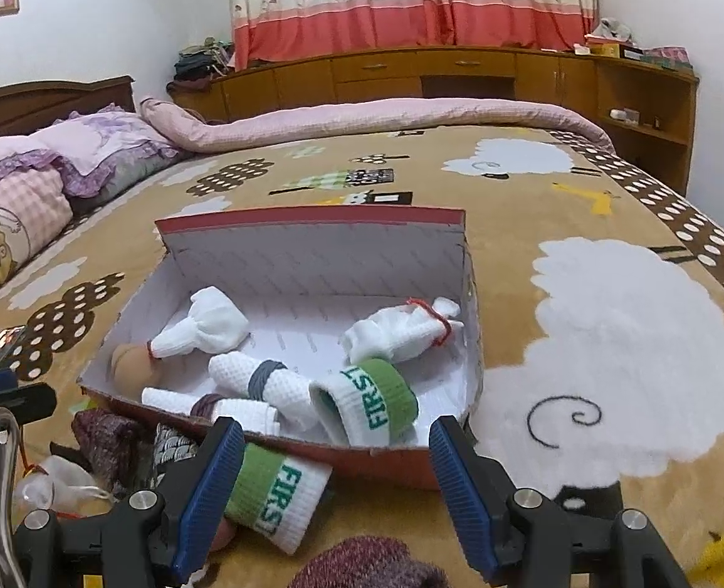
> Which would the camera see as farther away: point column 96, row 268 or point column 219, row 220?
Point column 96, row 268 is further.
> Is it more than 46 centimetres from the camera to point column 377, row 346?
no
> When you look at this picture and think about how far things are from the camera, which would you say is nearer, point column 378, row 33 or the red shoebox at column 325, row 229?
It's the red shoebox at column 325, row 229.
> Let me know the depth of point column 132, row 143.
Roughly 104.8 centimetres from the viewpoint.
